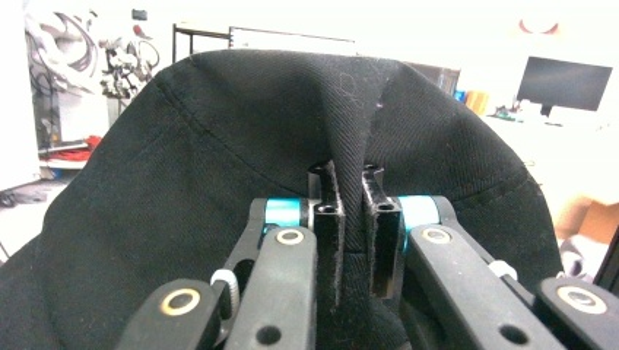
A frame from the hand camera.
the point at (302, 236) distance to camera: 0.07 meters
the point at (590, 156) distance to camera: 2.23 meters
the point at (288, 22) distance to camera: 2.67 meters
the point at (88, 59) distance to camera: 2.32 meters
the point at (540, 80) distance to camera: 2.47 meters
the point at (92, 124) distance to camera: 2.46 meters
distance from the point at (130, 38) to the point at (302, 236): 3.34 meters
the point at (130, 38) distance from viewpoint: 2.77 meters
